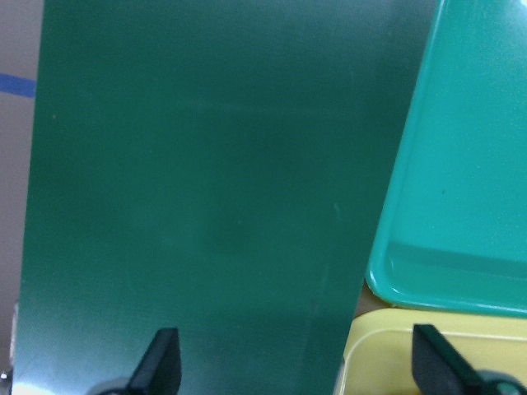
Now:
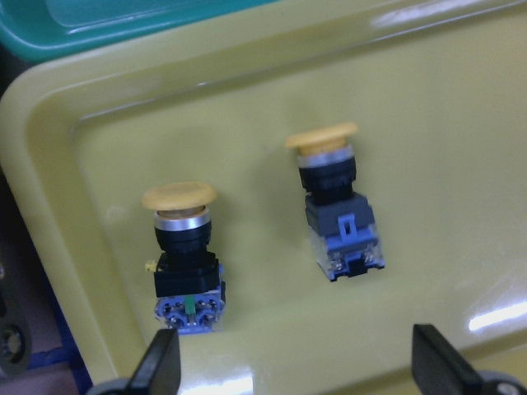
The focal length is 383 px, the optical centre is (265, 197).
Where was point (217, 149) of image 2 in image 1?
hidden
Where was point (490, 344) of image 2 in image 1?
out of view
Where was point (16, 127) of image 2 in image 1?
[352, 340]
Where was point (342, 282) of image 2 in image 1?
out of view
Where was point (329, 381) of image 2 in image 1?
out of view
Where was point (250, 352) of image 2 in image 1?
out of view
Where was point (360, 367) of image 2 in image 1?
out of view
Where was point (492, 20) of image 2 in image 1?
out of view
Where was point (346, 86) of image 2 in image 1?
out of view
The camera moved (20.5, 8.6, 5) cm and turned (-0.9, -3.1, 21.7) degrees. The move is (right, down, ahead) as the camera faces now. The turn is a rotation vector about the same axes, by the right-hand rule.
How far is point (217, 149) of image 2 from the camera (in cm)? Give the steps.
Same point in image 1: hidden, so can't triangulate
Depth ≈ 21.3 cm
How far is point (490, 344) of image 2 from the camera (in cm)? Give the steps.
Same point in image 1: out of view, so can't triangulate
Depth ≈ 25.4 cm
